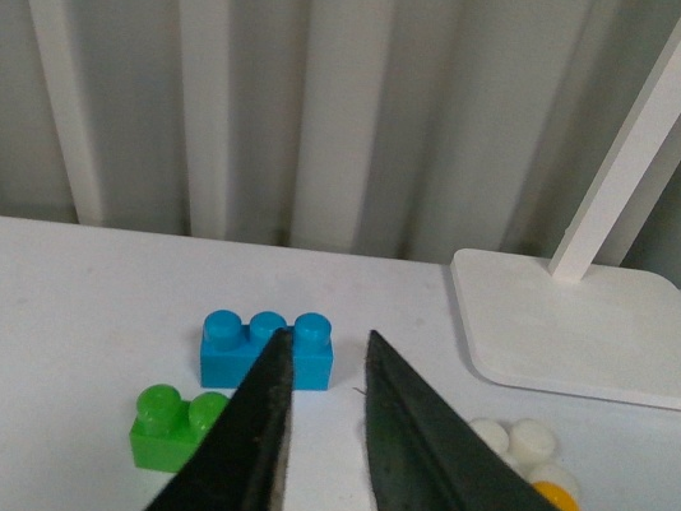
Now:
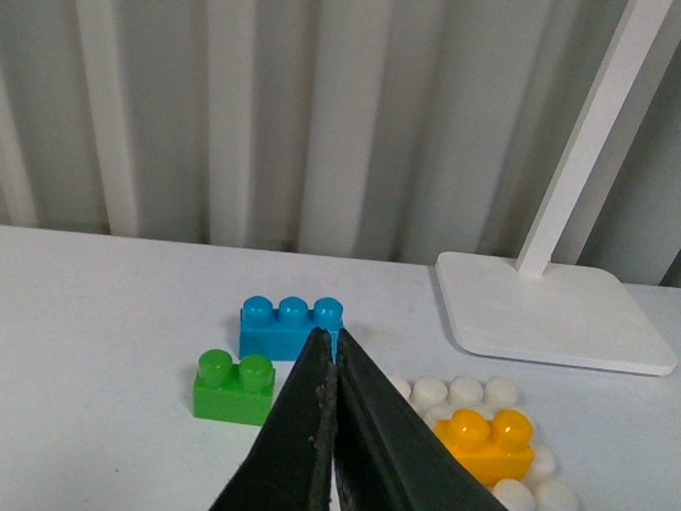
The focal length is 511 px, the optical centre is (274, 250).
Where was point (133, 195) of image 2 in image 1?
[93, 177]
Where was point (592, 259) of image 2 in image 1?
[639, 259]
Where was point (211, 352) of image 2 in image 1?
[155, 389]
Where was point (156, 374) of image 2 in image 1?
[95, 404]
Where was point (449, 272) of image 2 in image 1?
[467, 274]
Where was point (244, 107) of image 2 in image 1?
[220, 71]
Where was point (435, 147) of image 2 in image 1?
[455, 122]
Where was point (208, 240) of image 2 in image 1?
[187, 226]
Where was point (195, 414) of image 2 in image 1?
[137, 463]
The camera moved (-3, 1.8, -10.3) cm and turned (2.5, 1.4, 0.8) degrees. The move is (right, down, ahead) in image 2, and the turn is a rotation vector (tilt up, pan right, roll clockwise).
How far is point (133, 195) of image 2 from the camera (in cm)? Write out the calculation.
In image 1: (93, 177)
Lens distortion: small
Corrected for the turn = (93, 177) rotated by (-2.5, -1.4, -0.8) degrees = (79, 202)
Parallax in x = 79 − 133 = -54 px
Pixels from centre = 79 − 274 = -195 px
Depth = (focal length × move right − pixels from centre × move ahead) / parallax = (511 × (-3) − (-195) × (-10.3)) / (-54) = (-1533 − 2008.5) / (-54) = -3541.5 / (-54) = 65.6 cm
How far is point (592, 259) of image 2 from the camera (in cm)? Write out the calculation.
In image 1: (639, 259)
Lens distortion: small
Corrected for the turn = (639, 259) rotated by (-2.5, -1.4, -0.8) degrees = (621, 276)
Parallax in x = 621 − 592 = 29 px
Pixels from centre = 621 − 274 = 347 px
Depth = (focal length × move right − pixels from centre × move ahead) / parallax = (511 × (-3) − 347 × (-10.3)) / 29 = (-1533 − (-3574.1)) / 29 = 2041.1 / 29 = 70.4 cm
